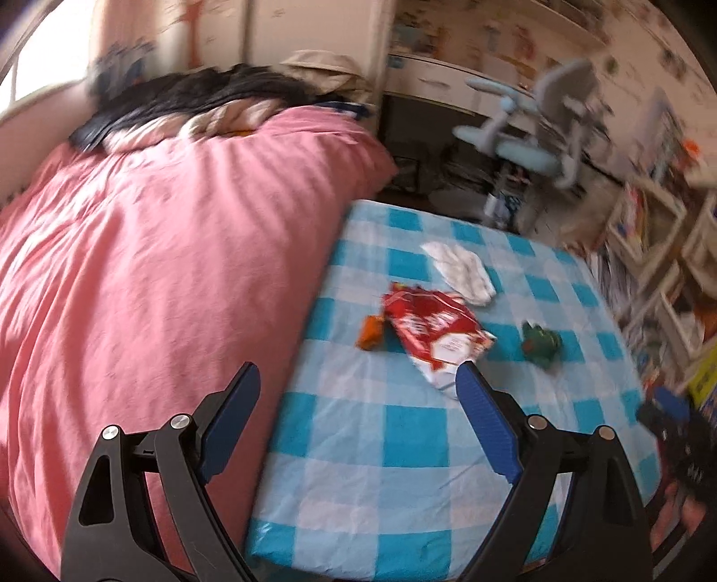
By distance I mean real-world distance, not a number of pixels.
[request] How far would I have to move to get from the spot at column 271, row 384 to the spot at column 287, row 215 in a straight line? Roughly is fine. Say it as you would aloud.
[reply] twenty-one centimetres
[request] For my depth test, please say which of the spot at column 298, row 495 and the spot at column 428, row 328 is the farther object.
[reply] the spot at column 428, row 328
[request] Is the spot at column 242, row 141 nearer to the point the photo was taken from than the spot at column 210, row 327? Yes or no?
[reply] no
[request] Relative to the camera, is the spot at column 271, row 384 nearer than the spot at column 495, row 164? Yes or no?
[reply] yes
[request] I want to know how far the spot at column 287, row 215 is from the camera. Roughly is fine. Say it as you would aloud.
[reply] thirty-two centimetres
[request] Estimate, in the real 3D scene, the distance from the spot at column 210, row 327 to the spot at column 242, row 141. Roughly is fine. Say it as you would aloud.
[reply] forty-six centimetres
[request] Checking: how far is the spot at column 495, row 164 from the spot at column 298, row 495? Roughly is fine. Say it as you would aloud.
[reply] one hundred eighty-three centimetres
